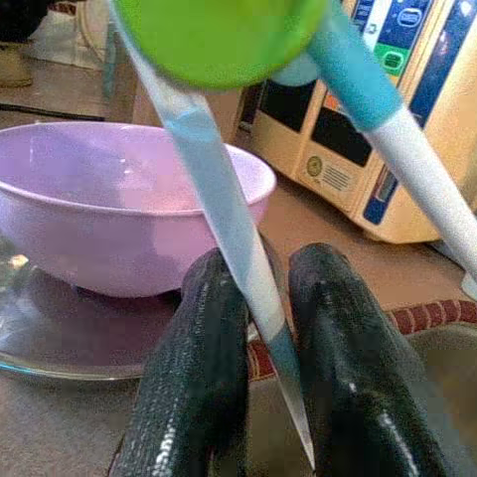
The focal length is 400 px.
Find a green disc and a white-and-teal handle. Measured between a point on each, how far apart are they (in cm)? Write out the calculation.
Green disc: pixel (209, 44), depth ≈ 5.0 cm
White-and-teal handle: pixel (352, 74), depth ≈ 5.4 cm
Offset in the image plane ≈ 1.9 cm
Depth offset = 5.4 − 5.0 = 0.4 cm
Total distance = √(offset in the image plane² + depth offset²) = √(1.9² + 0.4²) = 1.9 cm
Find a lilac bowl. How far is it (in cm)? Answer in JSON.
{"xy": [89, 171], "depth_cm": 23.6}
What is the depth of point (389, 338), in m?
0.062
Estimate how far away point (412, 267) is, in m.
0.339
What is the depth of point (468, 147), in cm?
30.3
